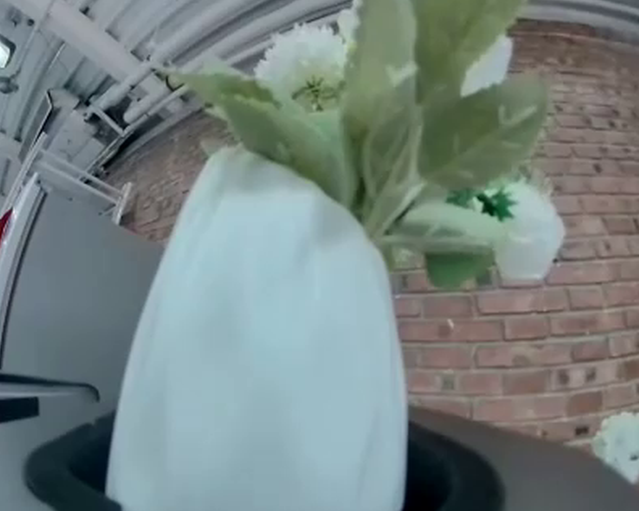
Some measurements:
The Euclidean distance from the spot at pixel <139, 158> to the vase at <268, 379> measures 78.4 in.
The vase at <268, 379> sits 2.1 in from the camera.
Depth-wise, the spot at pixel <76, 144> exceeds the spot at pixel <60, 287> by 33.2 in.
In this image, the depth of the spot at pixel <204, 129> is roughly 46.1 in.
Seen from the camera, the spot at pixel <134, 184> lies at a depth of 50.0 in.
Between the spot at pixel <139, 158> and the spot at pixel <442, 334>, the one that comes first in depth is the spot at pixel <442, 334>.
